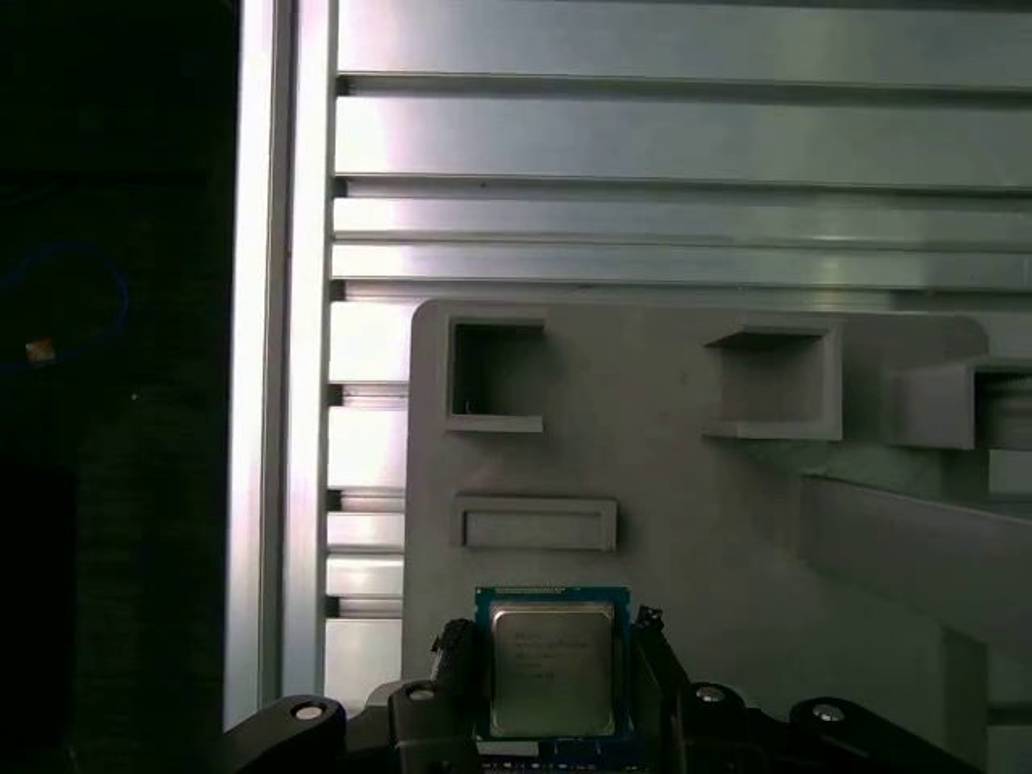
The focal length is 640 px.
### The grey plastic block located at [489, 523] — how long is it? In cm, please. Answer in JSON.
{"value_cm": 5.7}

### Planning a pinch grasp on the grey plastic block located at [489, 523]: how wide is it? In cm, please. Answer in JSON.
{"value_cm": 1.7}

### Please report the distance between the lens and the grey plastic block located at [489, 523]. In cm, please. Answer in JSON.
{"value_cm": 22.7}

